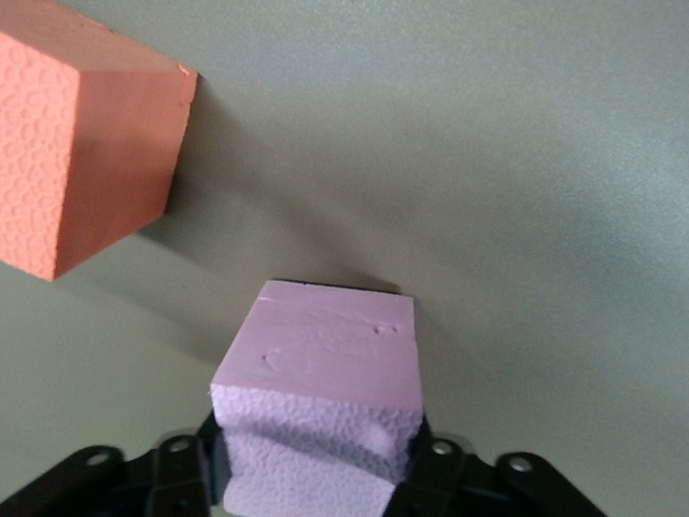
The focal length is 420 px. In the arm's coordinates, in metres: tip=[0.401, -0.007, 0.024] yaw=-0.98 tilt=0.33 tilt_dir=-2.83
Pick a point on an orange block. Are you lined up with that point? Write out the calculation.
Orange block: pixel (94, 105)
Going straight down, the gripper lands at: (321, 420)
Error right in the picture ≈ -0.046 m
Error up in the picture ≈ 0.119 m
Picture right, in the arm's axes = (cos(yaw), sin(yaw)) = (cos(-0.98), sin(-0.98)) = (0.557, -0.830)
Picture up, in the arm's axes = (-sin(yaw), cos(yaw)) = (0.830, 0.557)
Move = error right * picture right + error up * picture up = -0.046 * (0.557, -0.830) + 0.119 * (0.830, 0.557) = (0.073, 0.104) m
Target = tip + move = (0.401, -0.007) + (0.073, 0.104) = (0.474, 0.097) m
Distance to move = sqrt(0.073^2 + 0.104^2) = 0.127 m
Lined up (within 0.02 m)? 0.127 >= 0.02, so no
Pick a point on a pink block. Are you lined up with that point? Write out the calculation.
Pink block: pixel (317, 385)
Going straight down, the gripper lands at: (321, 420)
Error right in the picture ≈ 0.005 m
Error up in the picture ≈ 0.042 m
Picture right, in the arm's axes = (cos(yaw), sin(yaw)) = (cos(-0.98), sin(-0.98)) = (0.557, -0.830)
Picture up, in the arm's axes = (-sin(yaw), cos(yaw)) = (0.830, 0.557)
Move = error right * picture right + error up * picture up = 0.005 * (0.557, -0.830) + 0.042 * (0.830, 0.557) = (0.038, 0.019) m
Target = tip + move = (0.401, -0.007) + (0.038, 0.019) = (0.439, 0.012) m
Distance to move = sqrt(0.038^2 + 0.019^2) = 0.042 m
Lined up (within 0.02 m)? 0.042 >= 0.02, so no
